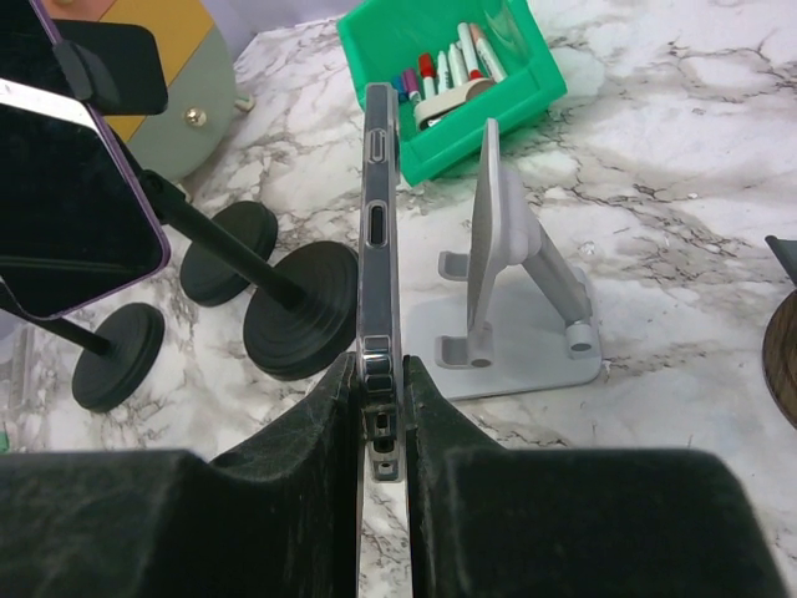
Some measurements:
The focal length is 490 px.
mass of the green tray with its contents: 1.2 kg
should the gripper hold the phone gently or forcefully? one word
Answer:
gently
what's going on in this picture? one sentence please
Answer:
a gripper is holding a phone edge-on above a marble-patterned surface, with a grey stand, some round black bases and a green tray of markers around it.
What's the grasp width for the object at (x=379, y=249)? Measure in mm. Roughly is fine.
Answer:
Around 10 mm.
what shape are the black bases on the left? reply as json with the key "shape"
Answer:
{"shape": "round"}
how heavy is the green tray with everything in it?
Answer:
1.2 kg
